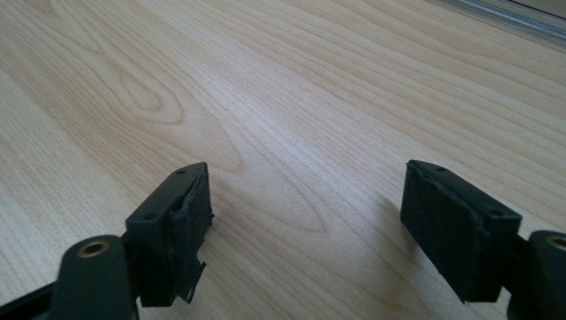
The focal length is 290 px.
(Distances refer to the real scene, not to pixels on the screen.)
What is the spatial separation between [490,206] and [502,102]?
0.098m

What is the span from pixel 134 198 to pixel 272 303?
0.211ft

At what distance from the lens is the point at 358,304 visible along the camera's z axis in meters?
0.094

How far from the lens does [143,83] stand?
14.0 cm

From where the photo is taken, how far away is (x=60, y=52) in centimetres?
15.1

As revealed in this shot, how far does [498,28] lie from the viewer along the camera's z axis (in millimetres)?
160

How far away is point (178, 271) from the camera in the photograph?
0.067 meters

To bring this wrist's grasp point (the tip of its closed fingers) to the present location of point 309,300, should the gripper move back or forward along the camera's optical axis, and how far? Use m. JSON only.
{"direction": "back", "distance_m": 0.018}

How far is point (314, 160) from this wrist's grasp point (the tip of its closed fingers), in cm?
1.0

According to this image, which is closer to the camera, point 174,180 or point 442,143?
point 174,180

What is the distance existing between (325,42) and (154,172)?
0.108 metres

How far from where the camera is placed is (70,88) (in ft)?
0.454

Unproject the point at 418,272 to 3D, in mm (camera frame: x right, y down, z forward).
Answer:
(47, 39, 99)

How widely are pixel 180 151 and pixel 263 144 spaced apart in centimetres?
3.4

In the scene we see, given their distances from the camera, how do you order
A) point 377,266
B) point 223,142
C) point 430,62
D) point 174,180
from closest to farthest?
point 174,180
point 377,266
point 223,142
point 430,62

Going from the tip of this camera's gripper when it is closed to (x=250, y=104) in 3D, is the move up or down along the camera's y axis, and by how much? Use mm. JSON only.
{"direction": "up", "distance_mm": 32}

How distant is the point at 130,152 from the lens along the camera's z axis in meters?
0.120

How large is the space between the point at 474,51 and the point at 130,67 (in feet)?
0.583

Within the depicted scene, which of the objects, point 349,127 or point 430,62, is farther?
point 430,62

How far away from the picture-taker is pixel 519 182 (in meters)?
0.115

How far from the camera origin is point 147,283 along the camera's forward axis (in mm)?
65

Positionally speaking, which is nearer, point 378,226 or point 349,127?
point 378,226

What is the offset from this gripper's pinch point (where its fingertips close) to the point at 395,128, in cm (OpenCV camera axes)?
(4.1, -2.0, 1.4)

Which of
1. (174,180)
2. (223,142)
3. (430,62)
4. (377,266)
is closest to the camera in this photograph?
(174,180)

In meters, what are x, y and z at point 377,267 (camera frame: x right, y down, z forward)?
(0.033, 0.037, 0.099)

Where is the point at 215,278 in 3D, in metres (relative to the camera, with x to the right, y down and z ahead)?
(-0.022, 0.040, 0.097)

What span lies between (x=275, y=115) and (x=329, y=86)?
0.101 ft
